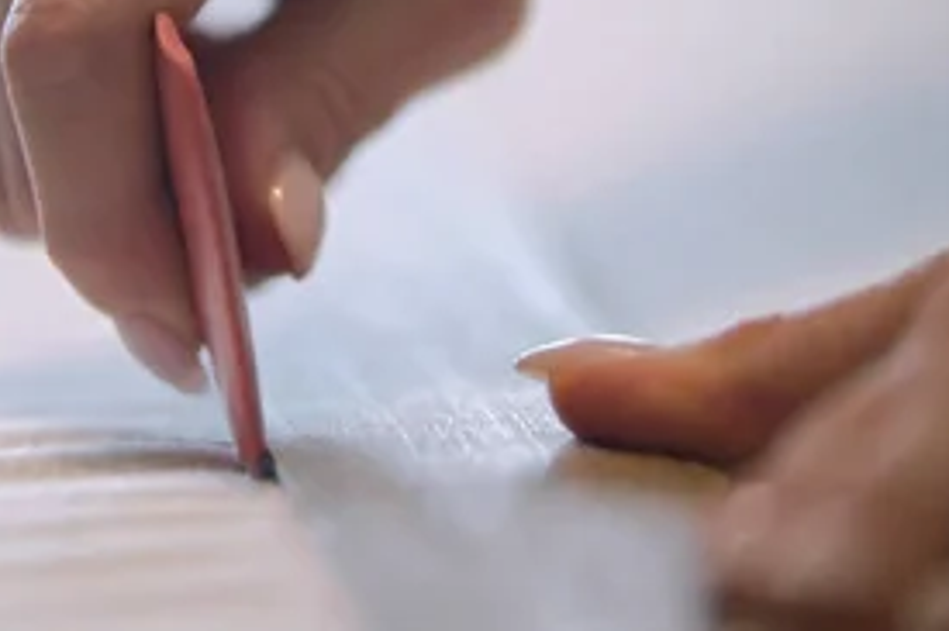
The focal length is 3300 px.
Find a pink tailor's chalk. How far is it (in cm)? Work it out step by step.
Pixel: (212, 243)
Endpoints: (163, 15), (260, 477)
Apparent size = √((260 - 163)² + (477 - 15)²) = 472 px
Real size ≈ 5.2 cm
Depth = focal length · real size / apparent size = 3300 · 5.2 / 472 = 36.4 cm
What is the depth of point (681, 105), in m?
0.48
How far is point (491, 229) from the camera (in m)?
0.44
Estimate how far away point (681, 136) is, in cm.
47.3
